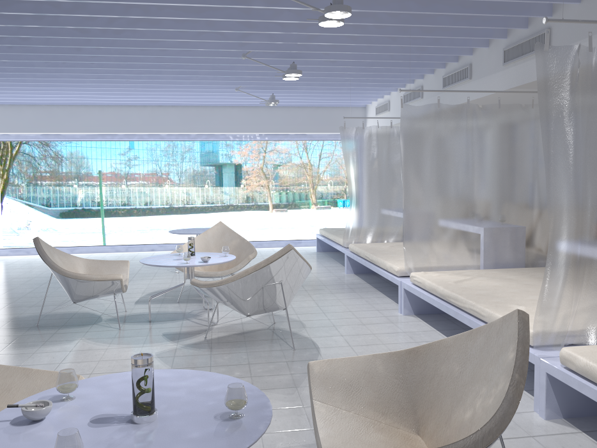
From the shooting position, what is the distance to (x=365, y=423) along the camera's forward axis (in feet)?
7.01

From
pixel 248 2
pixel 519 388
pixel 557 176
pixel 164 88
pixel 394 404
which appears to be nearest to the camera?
pixel 519 388

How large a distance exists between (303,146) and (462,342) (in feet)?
31.9

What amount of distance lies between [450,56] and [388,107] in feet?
8.16

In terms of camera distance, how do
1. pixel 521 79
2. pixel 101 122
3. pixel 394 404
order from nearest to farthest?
pixel 394 404 → pixel 521 79 → pixel 101 122

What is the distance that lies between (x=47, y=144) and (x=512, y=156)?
8.97 metres

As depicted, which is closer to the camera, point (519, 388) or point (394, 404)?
point (519, 388)

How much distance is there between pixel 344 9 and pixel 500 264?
9.36 ft

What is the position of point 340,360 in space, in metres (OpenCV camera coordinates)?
(0.17, 0.57, 2.35)

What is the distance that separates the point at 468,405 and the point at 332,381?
560 mm

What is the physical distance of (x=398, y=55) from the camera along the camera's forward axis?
6.02m

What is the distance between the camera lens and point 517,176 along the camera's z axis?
202 inches

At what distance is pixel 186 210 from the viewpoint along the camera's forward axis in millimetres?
11402

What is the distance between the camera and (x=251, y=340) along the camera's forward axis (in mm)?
4306

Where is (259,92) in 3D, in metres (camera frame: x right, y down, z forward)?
(-0.57, -1.91, 8.26)

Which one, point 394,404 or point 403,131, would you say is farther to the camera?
point 403,131

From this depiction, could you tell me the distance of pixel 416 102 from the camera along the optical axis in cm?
744

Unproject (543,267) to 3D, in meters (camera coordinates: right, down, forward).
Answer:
(2.19, 0.39, 5.04)

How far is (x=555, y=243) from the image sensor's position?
2881mm

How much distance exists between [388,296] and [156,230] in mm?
6734

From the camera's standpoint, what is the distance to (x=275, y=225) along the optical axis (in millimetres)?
11679

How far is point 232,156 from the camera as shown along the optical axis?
37.6ft

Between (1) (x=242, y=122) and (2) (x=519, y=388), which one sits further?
(1) (x=242, y=122)
